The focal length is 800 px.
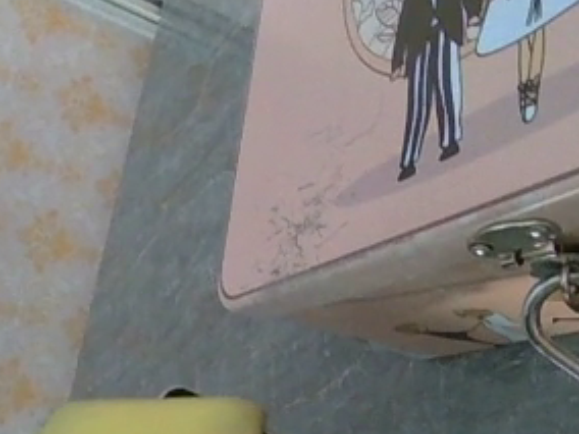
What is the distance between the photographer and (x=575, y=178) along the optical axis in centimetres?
15.8

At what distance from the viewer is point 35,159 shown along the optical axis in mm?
746

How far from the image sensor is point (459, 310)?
0.780 feet

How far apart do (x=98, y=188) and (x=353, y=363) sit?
49.4cm

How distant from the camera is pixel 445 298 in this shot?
0.226 meters

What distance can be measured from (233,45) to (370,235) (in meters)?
0.385

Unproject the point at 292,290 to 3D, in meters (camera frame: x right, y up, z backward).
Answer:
(0.001, -0.022, -0.238)

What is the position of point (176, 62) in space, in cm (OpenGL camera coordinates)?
(-9.4, 12.7, -66.7)

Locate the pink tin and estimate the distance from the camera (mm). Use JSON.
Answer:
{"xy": [567, 111], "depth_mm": 165}

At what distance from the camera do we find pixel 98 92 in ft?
2.596

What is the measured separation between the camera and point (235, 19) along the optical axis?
22.86 inches

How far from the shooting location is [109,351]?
596mm

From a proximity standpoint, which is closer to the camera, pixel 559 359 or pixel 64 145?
pixel 559 359

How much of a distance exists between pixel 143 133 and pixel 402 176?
20.00 inches

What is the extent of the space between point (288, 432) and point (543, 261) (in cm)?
20.7

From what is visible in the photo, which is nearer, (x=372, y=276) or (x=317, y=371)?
(x=372, y=276)

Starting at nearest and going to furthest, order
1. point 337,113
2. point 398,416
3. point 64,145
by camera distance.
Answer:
point 337,113 < point 398,416 < point 64,145

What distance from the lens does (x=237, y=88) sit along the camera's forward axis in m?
0.538
